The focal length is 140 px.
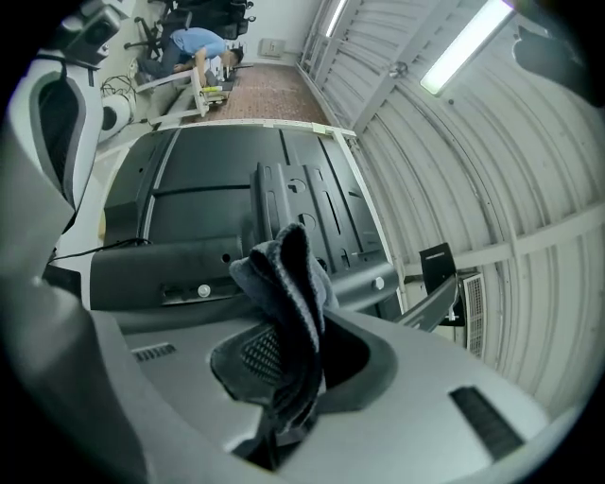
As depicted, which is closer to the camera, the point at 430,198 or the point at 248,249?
the point at 248,249

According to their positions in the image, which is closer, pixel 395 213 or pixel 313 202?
pixel 313 202

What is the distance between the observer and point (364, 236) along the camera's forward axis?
360 millimetres

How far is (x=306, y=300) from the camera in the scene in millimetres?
78

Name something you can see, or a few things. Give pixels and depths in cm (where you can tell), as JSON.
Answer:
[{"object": "ceiling strip lamp", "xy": [470, 44]}, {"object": "cloth", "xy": [288, 285], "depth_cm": 7.3}]

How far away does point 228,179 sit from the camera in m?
0.282

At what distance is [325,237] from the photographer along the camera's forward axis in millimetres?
205

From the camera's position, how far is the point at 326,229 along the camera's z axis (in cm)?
21.0

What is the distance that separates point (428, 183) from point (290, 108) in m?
2.320

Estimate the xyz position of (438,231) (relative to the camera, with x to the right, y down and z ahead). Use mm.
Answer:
(1319, -80, 1112)

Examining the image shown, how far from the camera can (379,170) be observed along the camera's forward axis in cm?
171.0

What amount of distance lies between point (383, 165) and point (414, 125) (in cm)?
64.3

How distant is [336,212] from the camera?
225 mm

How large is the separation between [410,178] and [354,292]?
70.81 inches

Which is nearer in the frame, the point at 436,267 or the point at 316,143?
the point at 436,267

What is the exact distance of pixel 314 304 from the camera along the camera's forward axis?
0.078 m

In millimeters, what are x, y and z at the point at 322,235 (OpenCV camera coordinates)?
(26, -5, 205)

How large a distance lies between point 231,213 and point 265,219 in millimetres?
119
